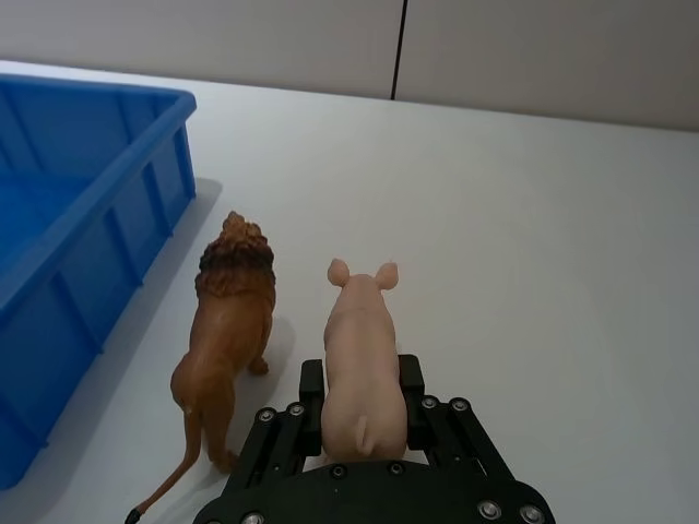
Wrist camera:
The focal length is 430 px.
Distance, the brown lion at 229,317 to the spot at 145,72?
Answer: 45.2 centimeters
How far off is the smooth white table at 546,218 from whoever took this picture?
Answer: 34.1 centimeters
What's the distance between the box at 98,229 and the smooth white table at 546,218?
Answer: 30.9 centimeters
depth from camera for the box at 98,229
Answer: 19.8 centimeters
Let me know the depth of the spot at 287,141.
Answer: 40.4 centimeters
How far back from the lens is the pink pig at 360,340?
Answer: 16.0 centimeters
